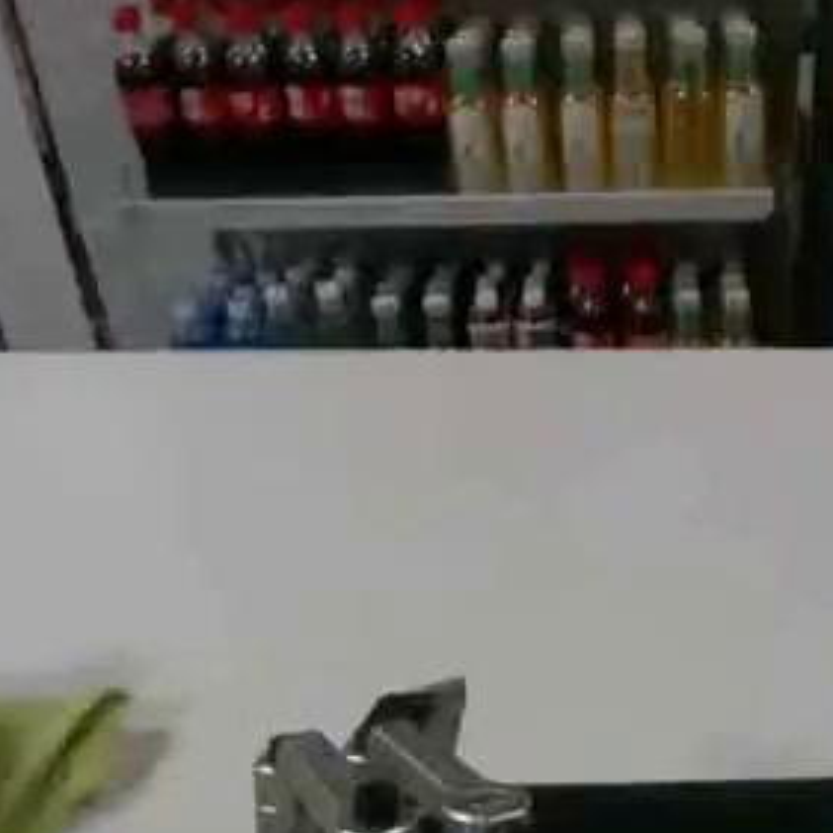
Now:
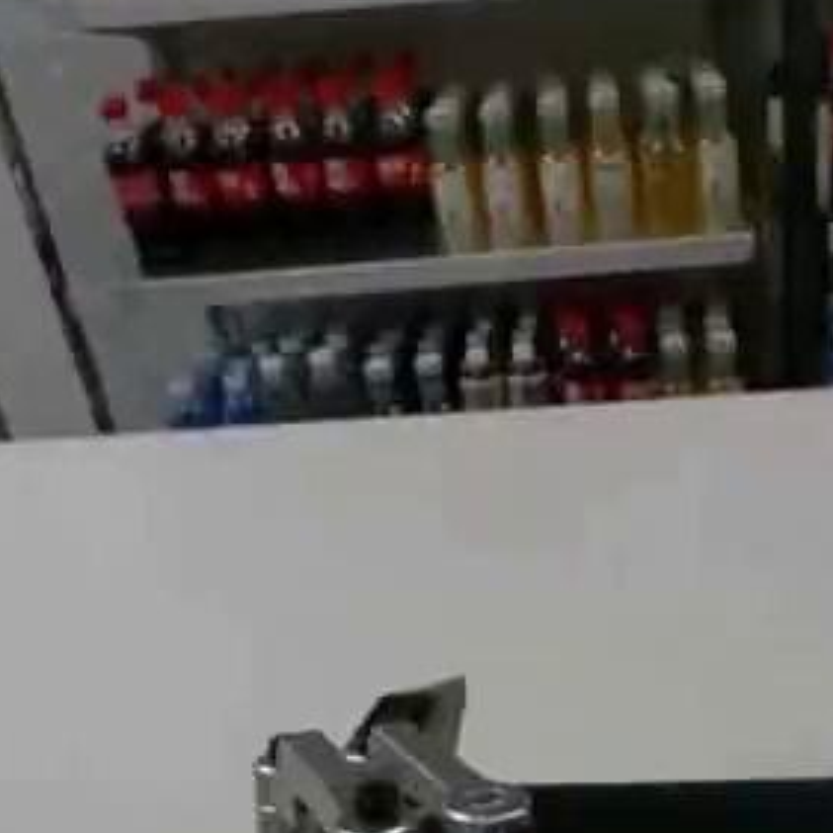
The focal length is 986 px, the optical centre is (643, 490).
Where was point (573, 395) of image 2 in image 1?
[583, 344]
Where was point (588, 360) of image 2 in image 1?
[599, 310]
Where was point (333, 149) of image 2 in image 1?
[349, 76]
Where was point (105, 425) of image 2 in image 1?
[105, 343]
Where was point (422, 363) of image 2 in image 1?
[430, 303]
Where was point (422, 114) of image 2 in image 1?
[443, 44]
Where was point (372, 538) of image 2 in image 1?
[373, 476]
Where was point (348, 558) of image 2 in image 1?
[347, 495]
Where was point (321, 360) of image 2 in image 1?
[328, 293]
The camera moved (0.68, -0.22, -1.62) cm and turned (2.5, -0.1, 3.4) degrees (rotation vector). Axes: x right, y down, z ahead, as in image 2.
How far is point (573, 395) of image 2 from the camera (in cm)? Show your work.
Same point in image 1: (583, 344)
Lens distortion: small
Corrected for the turn = (583, 344) rotated by (-2.5, 0.1, -3.4) degrees = (578, 391)
Shift in x = 578 - 573 = 5 px, too small to triangulate
Estimated depth: about 140.9 cm
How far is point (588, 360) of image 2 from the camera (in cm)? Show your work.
Same point in image 1: (599, 310)
Lens distortion: small
Corrected for the turn = (599, 310) rotated by (-2.5, 0.1, -3.4) degrees = (592, 357)
Shift in x = 592 - 588 = 4 px, too small to triangulate
Estimated depth: about 139.3 cm
